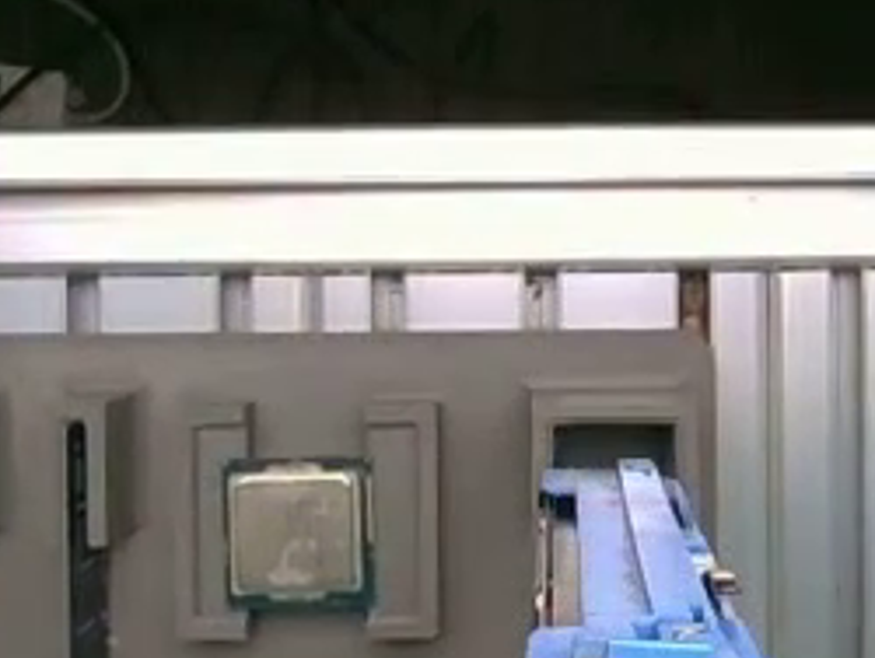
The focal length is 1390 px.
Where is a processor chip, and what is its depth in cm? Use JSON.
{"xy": [299, 540], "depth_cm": 34.1}
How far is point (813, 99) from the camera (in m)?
1.213
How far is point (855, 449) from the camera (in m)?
0.366
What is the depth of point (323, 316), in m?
0.360
